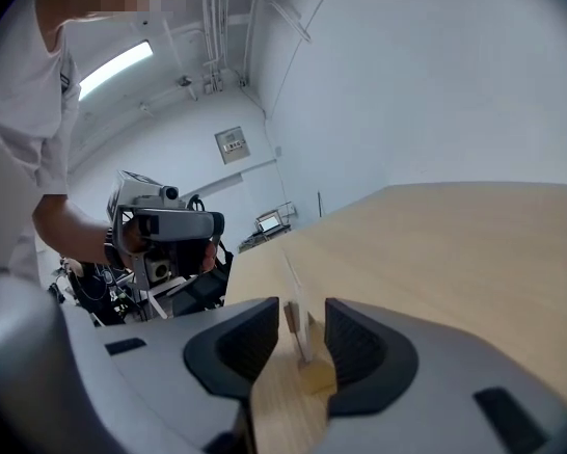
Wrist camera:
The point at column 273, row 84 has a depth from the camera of 1.55 m.
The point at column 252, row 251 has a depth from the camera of 0.65 m.
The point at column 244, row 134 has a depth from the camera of 2.33 m.
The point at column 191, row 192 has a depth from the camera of 2.37 m.
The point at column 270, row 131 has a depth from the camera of 2.32 m.
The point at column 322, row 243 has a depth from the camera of 0.47 m.
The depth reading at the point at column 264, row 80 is 1.69 m.
